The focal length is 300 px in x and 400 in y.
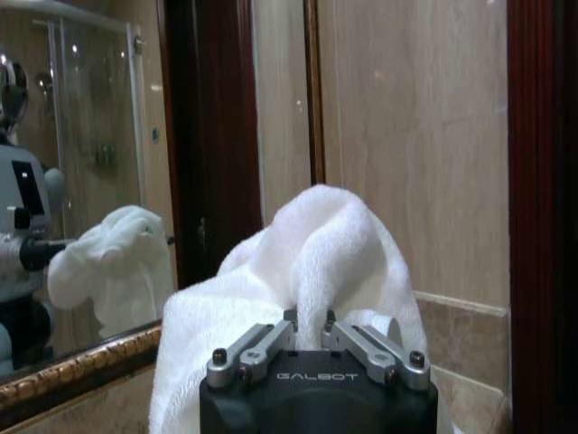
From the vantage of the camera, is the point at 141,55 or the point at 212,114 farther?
the point at 141,55

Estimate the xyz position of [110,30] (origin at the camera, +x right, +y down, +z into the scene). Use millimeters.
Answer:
(-1185, -929, 1913)

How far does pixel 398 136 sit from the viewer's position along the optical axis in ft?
2.322

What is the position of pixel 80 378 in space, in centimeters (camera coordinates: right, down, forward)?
(-28.7, 16.2, 39.7)

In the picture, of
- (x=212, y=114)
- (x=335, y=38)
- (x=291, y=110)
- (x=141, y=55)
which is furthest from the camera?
(x=141, y=55)

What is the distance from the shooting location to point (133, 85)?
1889mm

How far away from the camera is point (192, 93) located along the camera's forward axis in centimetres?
158.8

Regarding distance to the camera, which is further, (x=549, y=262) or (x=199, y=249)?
(x=199, y=249)

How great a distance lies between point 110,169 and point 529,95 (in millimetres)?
814

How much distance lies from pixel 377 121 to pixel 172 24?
4.351 ft

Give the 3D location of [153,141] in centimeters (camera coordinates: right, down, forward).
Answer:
(-84.4, -35.7, 178.5)

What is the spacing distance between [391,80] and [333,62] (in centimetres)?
18.6

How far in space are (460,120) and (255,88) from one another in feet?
2.291

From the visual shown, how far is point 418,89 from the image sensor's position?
668 mm

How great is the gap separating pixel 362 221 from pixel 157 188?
179.7 cm

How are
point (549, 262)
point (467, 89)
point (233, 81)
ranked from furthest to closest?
point (233, 81) → point (467, 89) → point (549, 262)

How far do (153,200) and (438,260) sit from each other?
166.3 cm

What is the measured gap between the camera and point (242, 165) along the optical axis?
1111 millimetres

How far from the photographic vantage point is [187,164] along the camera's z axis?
159.9 cm

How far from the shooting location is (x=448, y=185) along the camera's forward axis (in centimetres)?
63.0

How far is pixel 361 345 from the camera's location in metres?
0.146

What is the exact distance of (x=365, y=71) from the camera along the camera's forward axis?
0.765 m

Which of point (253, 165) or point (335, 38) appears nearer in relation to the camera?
point (335, 38)
